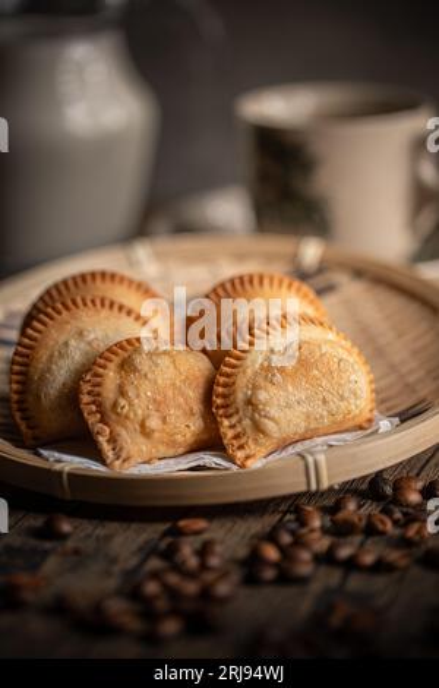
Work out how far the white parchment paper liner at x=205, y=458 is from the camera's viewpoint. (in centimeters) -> 69.3 cm
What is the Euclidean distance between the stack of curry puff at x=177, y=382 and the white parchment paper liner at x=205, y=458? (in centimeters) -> 3.8 cm
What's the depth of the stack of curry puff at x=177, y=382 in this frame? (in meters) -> 0.696 m
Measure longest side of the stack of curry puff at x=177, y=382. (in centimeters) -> 17.4 cm
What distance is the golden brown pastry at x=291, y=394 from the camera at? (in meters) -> 0.692 m
